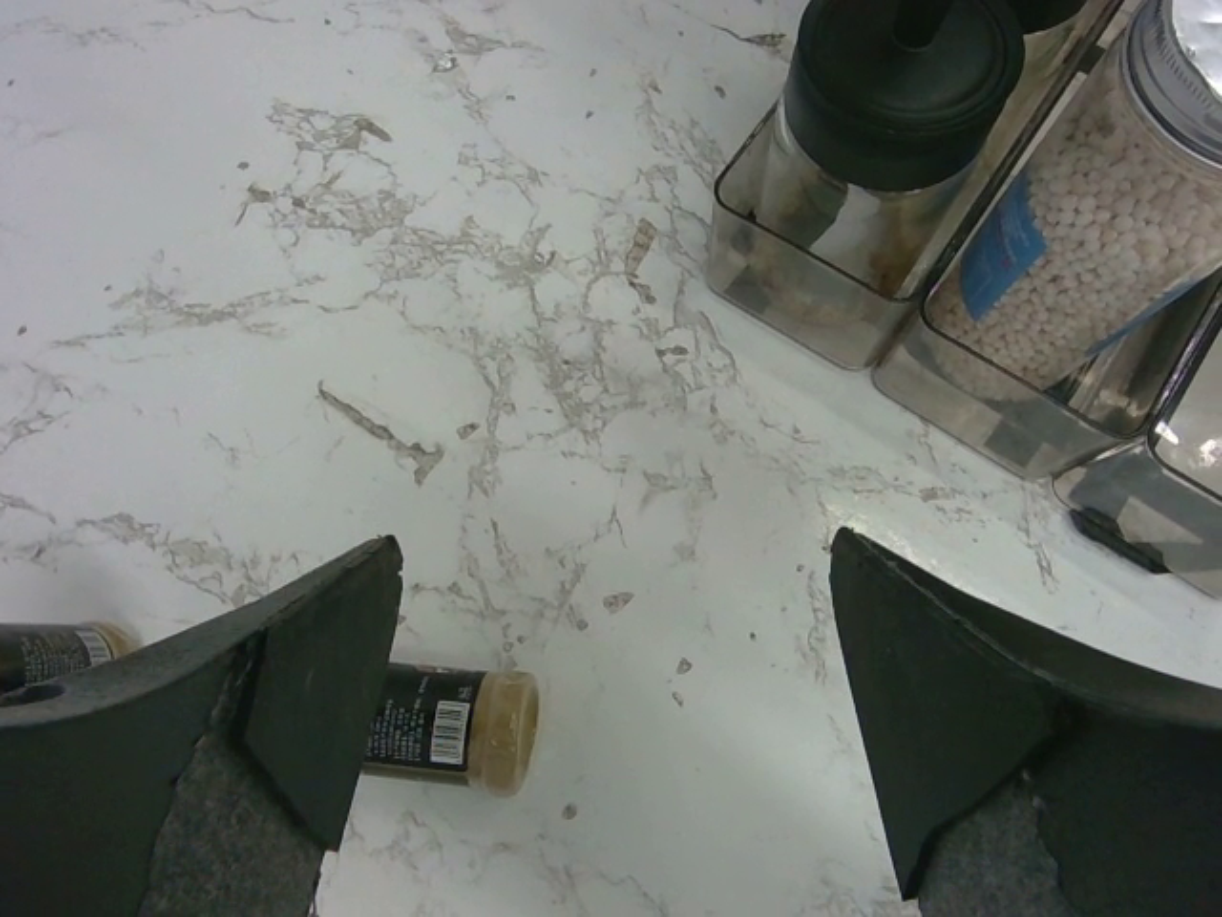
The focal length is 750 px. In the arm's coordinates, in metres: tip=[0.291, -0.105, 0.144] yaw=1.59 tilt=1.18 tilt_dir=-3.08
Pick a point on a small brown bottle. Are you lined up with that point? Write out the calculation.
Small brown bottle: at (447, 725)
Spot straight below the gripper: (652, 616)
Gap right in the picture ≈ -0.063 m
Gap up in the picture ≈ -0.037 m
Picture right, in the arm's axes = (cos(yaw), sin(yaw)) = (cos(1.59), sin(1.59)) = (-0.019, 1.000)
Picture up, in the arm's axes = (-sin(yaw), cos(yaw)) = (-1.000, -0.019)
Move = gap right × picture right + gap up × picture up = -0.063 × (-0.019, 1.000) + (-0.037) × (-1.000, -0.019) = (0.038, -0.062) m
New position = tip + move = (0.291, -0.105) + (0.038, -0.062) = (0.329, -0.167) m
Distance to move = √(0.038² + (-0.062)²) = 0.073 m
Lined up (within 0.02 m)? 0.073 ≥ 0.02, so no
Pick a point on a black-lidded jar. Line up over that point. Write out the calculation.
Black-lidded jar: at (884, 119)
Spot straight below the gripper: (652, 616)
Gap right in the picture ≈ 0.070 m
Gap up in the picture ≈ 0.118 m
Picture right, in the arm's axes = (cos(yaw), sin(yaw)) = (cos(1.59), sin(1.59)) = (-0.019, 1.000)
Picture up, in the arm's axes = (-sin(yaw), cos(yaw)) = (-1.000, -0.019)
Move = gap right × picture right + gap up × picture up = 0.070 × (-0.019, 1.000) + 0.118 × (-1.000, -0.019) = (-0.119, 0.068) m
New position = tip + move = (0.291, -0.105) + (-0.119, 0.068) = (0.172, -0.037) m
Distance to move = √((-0.119)² + 0.068²) = 0.137 m
Lined up already (within 0.02 m)? 0.137 ≥ 0.02, so no
